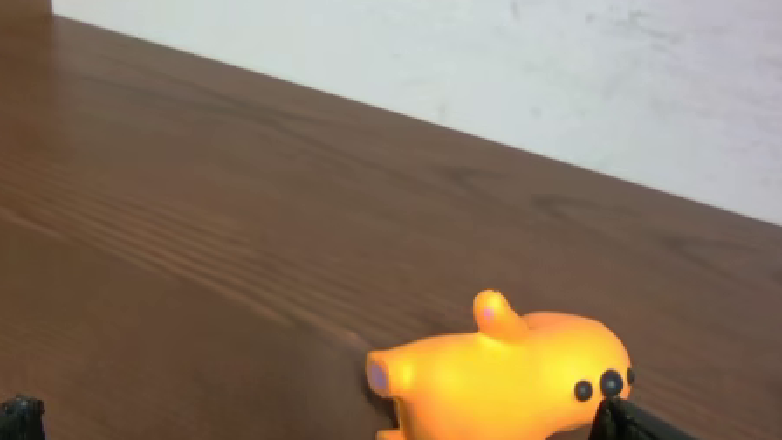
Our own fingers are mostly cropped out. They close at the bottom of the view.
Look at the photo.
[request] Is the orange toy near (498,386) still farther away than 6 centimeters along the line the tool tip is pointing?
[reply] yes
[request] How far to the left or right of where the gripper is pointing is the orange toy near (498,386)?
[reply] right by 8.2 centimeters
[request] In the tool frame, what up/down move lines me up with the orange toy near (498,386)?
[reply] down by 9.7 centimeters
